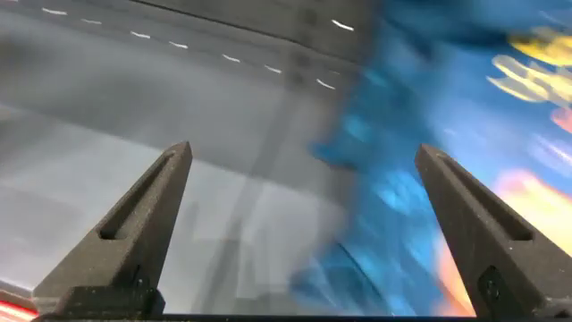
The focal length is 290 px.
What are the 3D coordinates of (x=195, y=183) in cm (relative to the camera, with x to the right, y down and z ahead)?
(-8.0, 2.1, 26.1)

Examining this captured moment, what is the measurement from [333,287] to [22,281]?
20.5 centimetres

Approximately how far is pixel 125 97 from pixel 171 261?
19.7 cm

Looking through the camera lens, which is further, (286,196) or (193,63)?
(193,63)

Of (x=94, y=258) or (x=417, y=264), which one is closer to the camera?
(x=94, y=258)

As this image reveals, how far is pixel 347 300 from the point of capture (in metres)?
0.195

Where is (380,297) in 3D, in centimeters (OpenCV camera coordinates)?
(5.8, 8.4, 17.8)

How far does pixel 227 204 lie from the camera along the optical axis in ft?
0.825

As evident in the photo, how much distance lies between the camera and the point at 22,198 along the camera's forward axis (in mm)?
228

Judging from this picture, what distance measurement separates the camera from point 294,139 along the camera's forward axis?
1.027 feet

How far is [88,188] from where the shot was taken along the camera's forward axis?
0.241 meters

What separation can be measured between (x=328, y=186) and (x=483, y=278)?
0.660 feet

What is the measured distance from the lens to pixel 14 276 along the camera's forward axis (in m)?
0.190

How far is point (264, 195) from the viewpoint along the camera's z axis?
0.263 m

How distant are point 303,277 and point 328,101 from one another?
206mm

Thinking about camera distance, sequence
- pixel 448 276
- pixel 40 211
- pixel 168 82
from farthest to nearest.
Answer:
1. pixel 168 82
2. pixel 40 211
3. pixel 448 276

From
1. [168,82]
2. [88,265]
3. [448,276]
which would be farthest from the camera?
[168,82]

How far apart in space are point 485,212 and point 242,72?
1.067 feet

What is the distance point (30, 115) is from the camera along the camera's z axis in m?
0.282

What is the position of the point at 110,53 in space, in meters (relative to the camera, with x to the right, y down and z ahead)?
(-0.216, -0.133, 0.359)

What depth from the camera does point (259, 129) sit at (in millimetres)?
315

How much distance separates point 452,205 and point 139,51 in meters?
0.396

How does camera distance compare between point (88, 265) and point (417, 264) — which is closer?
point (88, 265)
